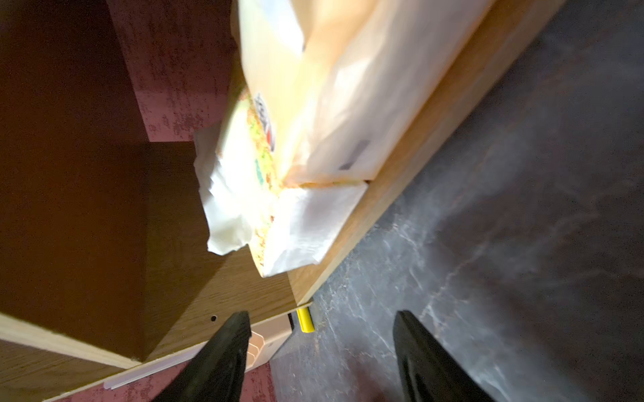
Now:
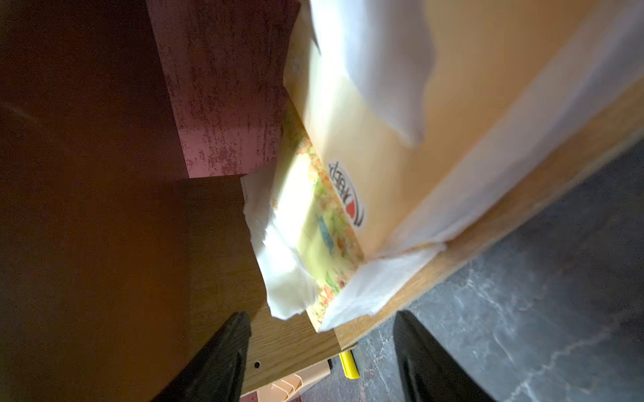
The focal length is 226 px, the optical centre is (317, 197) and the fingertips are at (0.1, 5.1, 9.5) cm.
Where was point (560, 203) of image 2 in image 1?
[457, 142]
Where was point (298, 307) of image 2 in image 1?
[236, 245]
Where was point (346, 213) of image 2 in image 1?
[267, 144]
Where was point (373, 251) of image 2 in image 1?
[286, 176]
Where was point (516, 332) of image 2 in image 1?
[424, 263]
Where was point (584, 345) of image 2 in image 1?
[467, 263]
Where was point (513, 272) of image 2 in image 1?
[424, 210]
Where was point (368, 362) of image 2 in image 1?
[321, 316]
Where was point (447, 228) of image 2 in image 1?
[359, 160]
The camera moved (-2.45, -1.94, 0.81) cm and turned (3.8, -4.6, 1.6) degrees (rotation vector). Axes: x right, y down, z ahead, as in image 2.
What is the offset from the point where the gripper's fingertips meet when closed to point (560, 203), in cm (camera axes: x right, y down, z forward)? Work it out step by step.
Match in image 1: (457, 142)
Lens distortion: small
With the camera's turn undone = (457, 142) rotated by (-3.8, 4.6, -1.6) degrees = (480, 151)
Parallax in x = 480 - 560 = -80 px
Pixels from centre = 480 - 317 = 163 px
Depth = (focal length · move right - pixels from centre · move ahead) / parallax = (226 · (-2.45) - 163 · 0.81) / (-80) = (-553.7 - 132.03) / (-80) = -685.73 / (-80) = 8.6 cm
Right of the camera = (x - centre x) · depth / focal length = (560 - 317) · 8.6 / 226 = 9.2 cm
Down from the camera = (y - centre y) · depth / focal length = (203 - 197) · 8.6 / 226 = 0.2 cm
From the fingertips = (right, down, depth) - fingertips = (9.2, 0.2, 8.6) - (0.1, 5.1, 9.5) = (9.1, -4.9, -0.9) cm
Between the fingers? no
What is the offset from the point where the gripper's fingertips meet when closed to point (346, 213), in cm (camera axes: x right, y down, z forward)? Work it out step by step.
Match in image 1: (267, 144)
Lens distortion: small
With the camera's turn undone = (267, 144) rotated by (-3.8, 4.6, -1.6) degrees = (285, 161)
Parallax in x = 285 - 346 = -61 px
Pixels from centre = 285 - 317 = -32 px
Depth = (focal length · move right - pixels from centre · move ahead) / parallax = (226 · (-2.45) - (-32) · 0.81) / (-61) = (-553.7 - (-25.92)) / (-61) = -527.78 / (-61) = 8.7 cm
Right of the camera = (x - centre x) · depth / focal length = (346 - 317) · 8.7 / 226 = 1.1 cm
Down from the camera = (y - centre y) · depth / focal length = (213 - 197) · 8.7 / 226 = 0.6 cm
From the fingertips = (right, down, depth) - fingertips = (1.1, 0.6, 8.7) - (0.1, 5.1, 9.5) = (1.0, -4.5, -0.8) cm
Between the fingers? no
